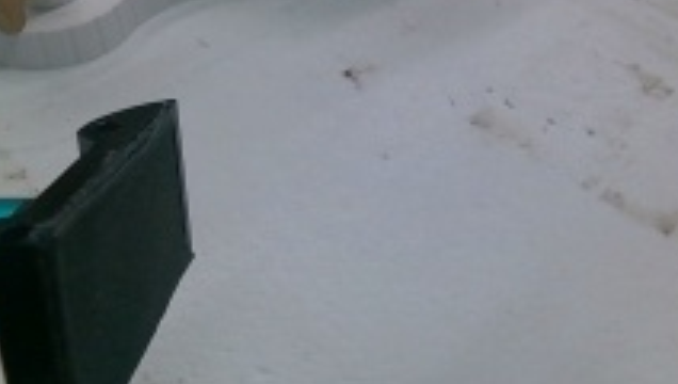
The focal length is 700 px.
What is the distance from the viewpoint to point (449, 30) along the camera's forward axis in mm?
280

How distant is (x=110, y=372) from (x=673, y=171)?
0.667 ft

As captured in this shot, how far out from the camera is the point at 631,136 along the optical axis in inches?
9.47

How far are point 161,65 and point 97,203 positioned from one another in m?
0.186

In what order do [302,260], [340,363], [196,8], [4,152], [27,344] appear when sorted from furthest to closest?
1. [196,8]
2. [4,152]
3. [302,260]
4. [340,363]
5. [27,344]

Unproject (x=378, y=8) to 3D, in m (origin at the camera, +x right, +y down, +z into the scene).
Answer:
(0.017, -0.078, 0.289)

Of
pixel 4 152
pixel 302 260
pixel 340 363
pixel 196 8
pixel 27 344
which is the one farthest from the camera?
pixel 196 8

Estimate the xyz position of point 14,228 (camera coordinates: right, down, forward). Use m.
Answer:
(-0.033, 0.004, 0.072)

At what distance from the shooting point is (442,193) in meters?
0.217

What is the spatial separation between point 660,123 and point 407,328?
0.432ft

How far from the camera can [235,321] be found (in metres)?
0.184

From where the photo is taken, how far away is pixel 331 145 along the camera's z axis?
0.230m

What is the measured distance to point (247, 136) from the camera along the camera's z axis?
0.231 metres

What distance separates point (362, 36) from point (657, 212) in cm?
12.9

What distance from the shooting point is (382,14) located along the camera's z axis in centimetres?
28.7

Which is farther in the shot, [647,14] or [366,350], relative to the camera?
[647,14]

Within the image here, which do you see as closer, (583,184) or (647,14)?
(583,184)

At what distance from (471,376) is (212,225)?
8.4 centimetres

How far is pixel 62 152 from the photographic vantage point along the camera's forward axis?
22.2cm

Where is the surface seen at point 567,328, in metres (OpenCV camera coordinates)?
(0.061, 0.036, 0.186)

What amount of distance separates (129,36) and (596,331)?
0.640 feet

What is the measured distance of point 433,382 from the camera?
0.571 feet

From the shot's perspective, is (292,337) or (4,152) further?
(4,152)
